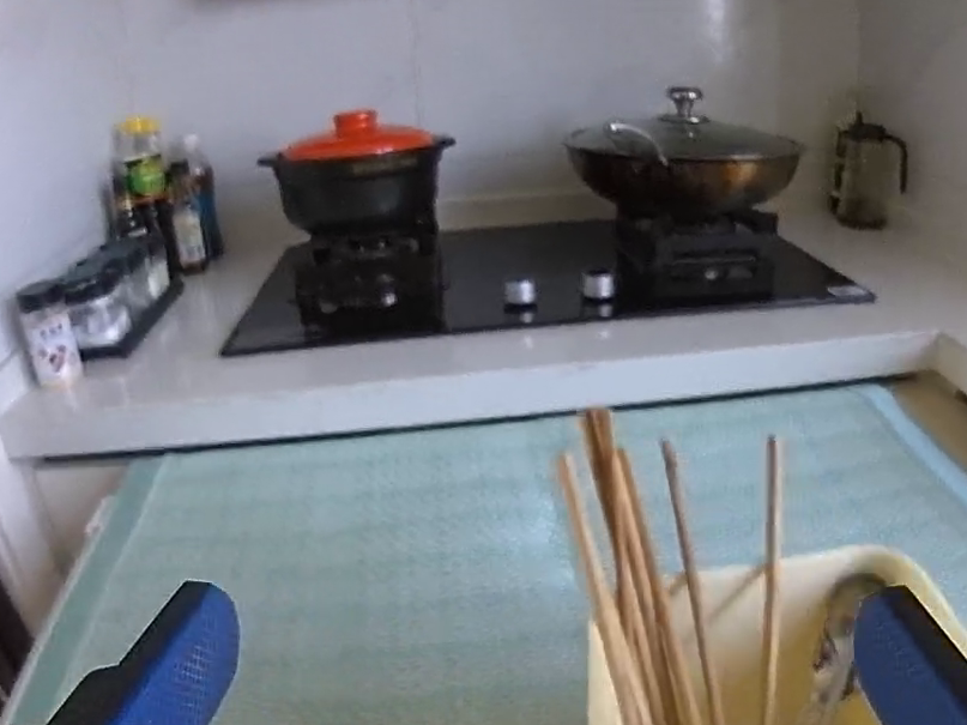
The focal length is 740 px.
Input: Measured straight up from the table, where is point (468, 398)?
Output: 3 cm.
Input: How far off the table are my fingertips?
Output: 26 cm.
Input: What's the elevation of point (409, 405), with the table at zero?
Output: 3 cm.
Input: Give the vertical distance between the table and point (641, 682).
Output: 10 cm.
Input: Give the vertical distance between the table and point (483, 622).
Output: 0 cm.
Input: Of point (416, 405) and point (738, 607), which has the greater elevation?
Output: Point (738, 607).
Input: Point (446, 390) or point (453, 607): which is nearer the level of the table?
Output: Point (453, 607).
